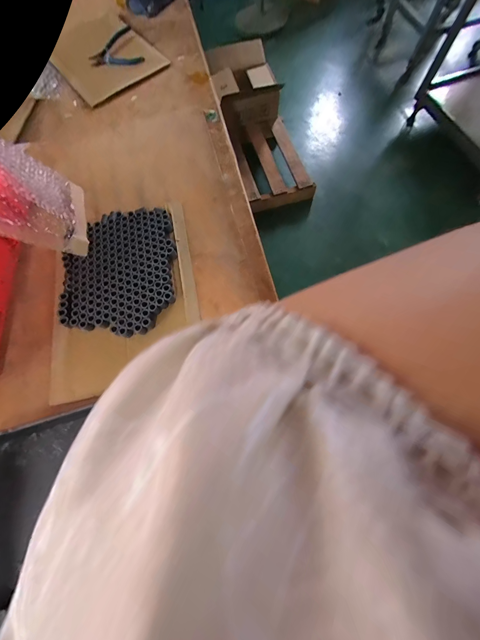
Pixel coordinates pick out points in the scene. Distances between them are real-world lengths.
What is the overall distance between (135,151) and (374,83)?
2.431 meters

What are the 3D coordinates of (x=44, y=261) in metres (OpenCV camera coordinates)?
(-0.353, -0.106, 0.434)

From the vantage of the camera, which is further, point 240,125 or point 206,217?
point 240,125

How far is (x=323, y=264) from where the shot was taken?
1473 mm

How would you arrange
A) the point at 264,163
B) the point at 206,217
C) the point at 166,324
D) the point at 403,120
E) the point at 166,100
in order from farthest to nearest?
the point at 403,120 > the point at 264,163 > the point at 166,100 > the point at 206,217 > the point at 166,324

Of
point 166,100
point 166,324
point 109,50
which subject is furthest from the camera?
point 109,50

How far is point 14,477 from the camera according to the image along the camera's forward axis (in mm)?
329

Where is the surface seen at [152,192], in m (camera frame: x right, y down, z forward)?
(-0.174, -0.253, 0.479)

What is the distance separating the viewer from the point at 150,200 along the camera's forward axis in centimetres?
47.4

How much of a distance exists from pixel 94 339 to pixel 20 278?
0.190 m

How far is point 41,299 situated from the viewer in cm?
41.8

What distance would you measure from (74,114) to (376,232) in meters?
1.376

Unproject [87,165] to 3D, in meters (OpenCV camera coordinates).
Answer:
(-0.311, -0.315, 0.491)

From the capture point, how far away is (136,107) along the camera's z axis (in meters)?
0.578

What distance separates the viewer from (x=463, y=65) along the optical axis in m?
1.339

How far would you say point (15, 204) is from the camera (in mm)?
352

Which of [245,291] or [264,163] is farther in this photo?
[264,163]

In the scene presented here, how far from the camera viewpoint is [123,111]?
0.573 metres

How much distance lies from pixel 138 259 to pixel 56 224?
131 millimetres

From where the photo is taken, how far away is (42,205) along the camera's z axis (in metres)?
0.371

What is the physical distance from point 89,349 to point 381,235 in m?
1.486

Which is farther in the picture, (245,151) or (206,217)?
(245,151)

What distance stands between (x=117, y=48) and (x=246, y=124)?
3.072ft
